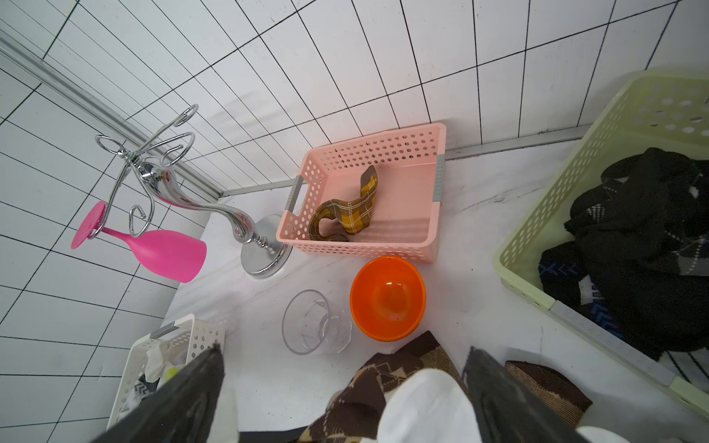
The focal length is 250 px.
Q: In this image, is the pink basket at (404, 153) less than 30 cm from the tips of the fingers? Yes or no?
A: No
